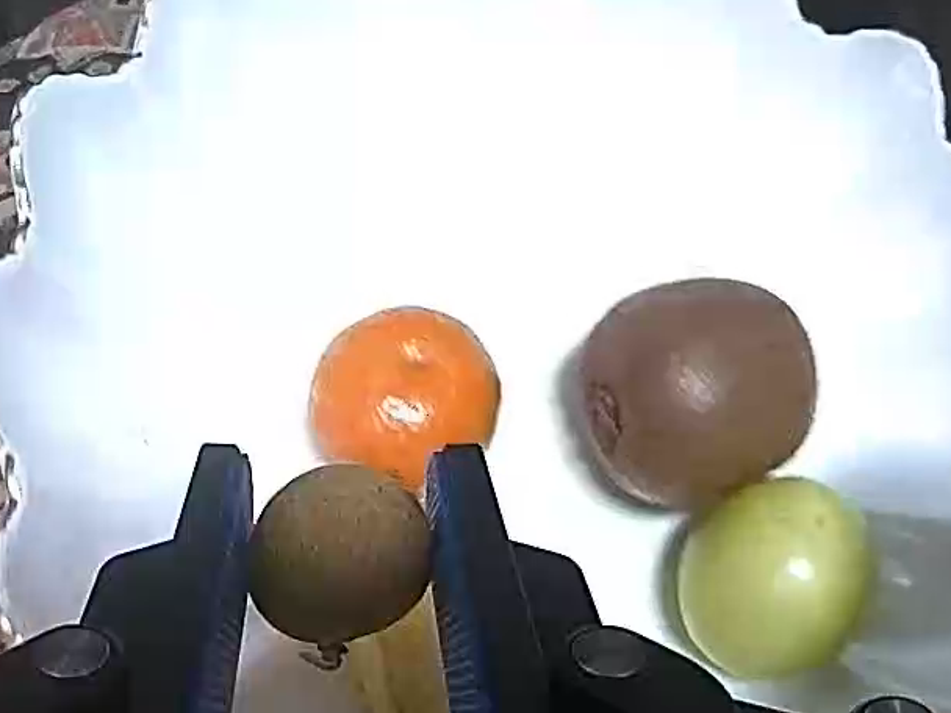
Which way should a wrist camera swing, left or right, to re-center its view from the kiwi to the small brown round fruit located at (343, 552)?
Left
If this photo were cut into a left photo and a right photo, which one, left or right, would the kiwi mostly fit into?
Right
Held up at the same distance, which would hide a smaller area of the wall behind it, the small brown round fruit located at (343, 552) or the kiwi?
The small brown round fruit
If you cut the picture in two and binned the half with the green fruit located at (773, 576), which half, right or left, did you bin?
Right
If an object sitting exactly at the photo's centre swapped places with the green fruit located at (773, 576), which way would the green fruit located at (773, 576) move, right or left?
Left
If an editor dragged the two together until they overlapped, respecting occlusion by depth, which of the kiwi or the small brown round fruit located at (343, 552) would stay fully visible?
The small brown round fruit
